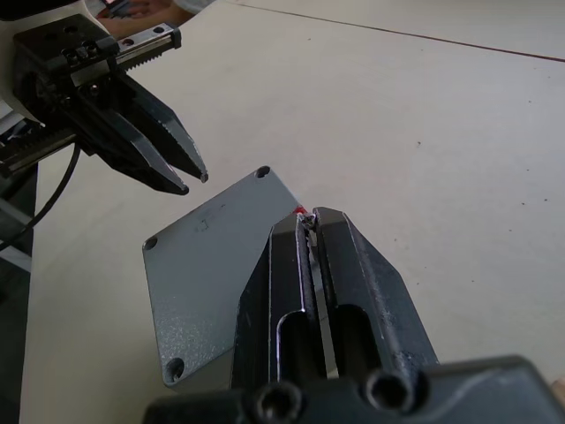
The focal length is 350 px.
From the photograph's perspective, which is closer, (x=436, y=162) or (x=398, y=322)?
(x=398, y=322)

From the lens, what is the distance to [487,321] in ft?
0.45

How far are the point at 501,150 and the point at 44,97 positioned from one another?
0.23m

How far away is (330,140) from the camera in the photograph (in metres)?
0.25

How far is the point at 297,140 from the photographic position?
259mm

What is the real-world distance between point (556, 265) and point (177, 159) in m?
0.17

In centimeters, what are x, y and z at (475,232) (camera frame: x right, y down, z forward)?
(9.3, 1.2, 16.4)

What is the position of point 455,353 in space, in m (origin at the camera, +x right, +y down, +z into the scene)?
(0.067, 0.056, 0.132)

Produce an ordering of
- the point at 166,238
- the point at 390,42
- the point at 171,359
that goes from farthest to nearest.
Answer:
the point at 390,42
the point at 166,238
the point at 171,359

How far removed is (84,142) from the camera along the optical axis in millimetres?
164

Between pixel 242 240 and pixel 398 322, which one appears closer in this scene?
pixel 398 322

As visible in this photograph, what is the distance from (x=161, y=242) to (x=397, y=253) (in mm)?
111

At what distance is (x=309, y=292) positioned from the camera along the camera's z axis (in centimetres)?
6.8

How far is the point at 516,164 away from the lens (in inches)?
7.21

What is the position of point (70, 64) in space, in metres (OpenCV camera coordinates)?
(-0.089, -0.061, 0.142)

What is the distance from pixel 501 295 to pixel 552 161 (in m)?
0.09

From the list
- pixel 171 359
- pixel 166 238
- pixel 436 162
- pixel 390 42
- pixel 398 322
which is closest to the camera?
pixel 398 322

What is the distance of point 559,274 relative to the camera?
0.14 metres

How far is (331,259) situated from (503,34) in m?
0.29

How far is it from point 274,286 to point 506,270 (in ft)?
0.41

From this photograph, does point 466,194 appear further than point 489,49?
No

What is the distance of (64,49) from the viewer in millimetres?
143

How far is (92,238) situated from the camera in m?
0.30
